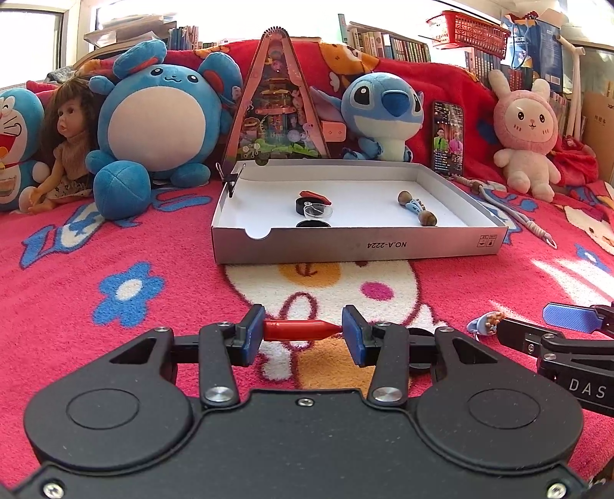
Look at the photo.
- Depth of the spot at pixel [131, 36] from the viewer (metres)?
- It's about 0.397 m away.
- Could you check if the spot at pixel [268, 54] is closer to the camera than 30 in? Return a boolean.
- True
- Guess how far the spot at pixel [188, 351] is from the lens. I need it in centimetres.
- Looks like 9.2 cm.
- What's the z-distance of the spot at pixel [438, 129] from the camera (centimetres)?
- Estimated at 51.0 cm.
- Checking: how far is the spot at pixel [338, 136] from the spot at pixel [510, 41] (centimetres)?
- About 65.9 cm, straight-line.
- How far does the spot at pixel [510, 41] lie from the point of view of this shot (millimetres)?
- It's roughly 493 mm from the lens.
